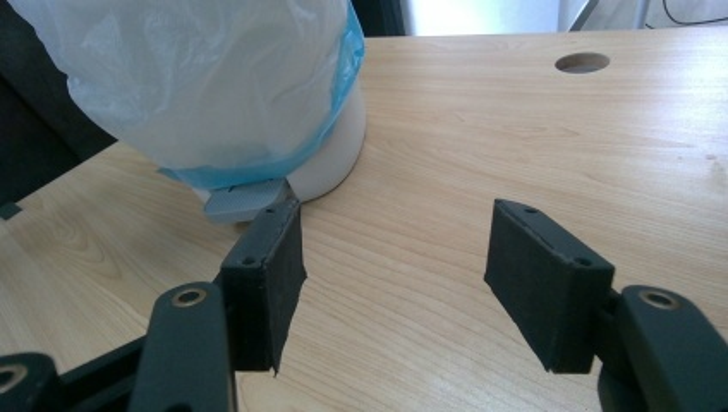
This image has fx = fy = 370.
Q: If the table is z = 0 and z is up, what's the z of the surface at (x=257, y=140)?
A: 7.7cm
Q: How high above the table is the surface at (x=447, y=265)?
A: 0.0cm
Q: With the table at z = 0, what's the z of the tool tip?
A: 11.3cm
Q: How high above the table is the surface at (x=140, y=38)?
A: 16.2cm
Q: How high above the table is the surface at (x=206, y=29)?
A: 15.6cm
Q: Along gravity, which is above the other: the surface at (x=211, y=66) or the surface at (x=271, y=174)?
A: The surface at (x=211, y=66)
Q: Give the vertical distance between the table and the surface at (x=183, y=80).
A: 13.6cm
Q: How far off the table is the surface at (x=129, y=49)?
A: 15.8cm
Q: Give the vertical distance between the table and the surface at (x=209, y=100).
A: 11.9cm
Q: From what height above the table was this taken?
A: 19.2cm
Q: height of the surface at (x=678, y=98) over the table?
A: 0.0cm
